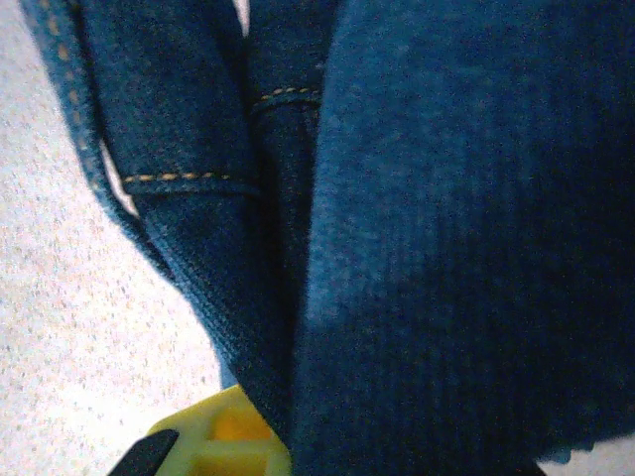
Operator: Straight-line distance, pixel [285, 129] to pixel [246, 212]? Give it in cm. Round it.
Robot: 2 centimeters.
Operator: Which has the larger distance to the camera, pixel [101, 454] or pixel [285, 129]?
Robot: Pixel [101, 454].
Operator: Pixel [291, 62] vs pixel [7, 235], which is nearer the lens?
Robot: Pixel [291, 62].
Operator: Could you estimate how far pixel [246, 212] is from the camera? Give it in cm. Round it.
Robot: 7 centimeters.
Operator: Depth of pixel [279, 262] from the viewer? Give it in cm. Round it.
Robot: 7 centimeters.
